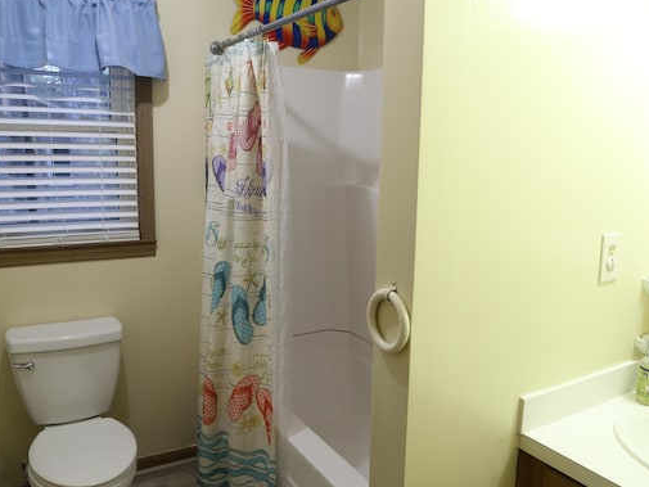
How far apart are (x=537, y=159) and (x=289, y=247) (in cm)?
110

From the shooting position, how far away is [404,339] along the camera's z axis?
3.27 ft

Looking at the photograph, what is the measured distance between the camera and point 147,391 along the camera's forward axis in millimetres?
2496

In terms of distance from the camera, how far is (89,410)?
2196 millimetres

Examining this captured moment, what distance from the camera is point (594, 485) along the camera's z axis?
3.55 feet

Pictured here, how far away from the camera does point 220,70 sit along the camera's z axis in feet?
7.09

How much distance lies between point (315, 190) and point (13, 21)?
1.45m

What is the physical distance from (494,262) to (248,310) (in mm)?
1220

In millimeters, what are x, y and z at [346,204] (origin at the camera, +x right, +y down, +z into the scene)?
(117, -205, 2752)

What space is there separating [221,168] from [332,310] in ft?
3.44

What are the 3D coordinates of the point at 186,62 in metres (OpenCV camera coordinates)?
(-0.62, -0.82, 2.35)

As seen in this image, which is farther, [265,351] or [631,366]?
[265,351]

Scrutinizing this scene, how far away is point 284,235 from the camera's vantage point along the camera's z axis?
79.3 inches

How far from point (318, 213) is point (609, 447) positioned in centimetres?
180

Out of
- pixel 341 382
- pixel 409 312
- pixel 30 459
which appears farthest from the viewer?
pixel 341 382

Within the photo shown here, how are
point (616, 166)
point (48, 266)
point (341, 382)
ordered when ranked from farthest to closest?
point (341, 382) → point (48, 266) → point (616, 166)

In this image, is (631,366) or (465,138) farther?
(631,366)

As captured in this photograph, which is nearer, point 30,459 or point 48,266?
point 30,459

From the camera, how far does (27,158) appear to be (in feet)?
7.03

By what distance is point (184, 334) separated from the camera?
2543mm

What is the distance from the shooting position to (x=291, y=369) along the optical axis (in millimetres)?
2072

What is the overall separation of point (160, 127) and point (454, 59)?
5.61ft

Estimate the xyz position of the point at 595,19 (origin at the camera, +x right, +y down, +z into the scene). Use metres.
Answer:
(0.62, -0.51, 1.18)
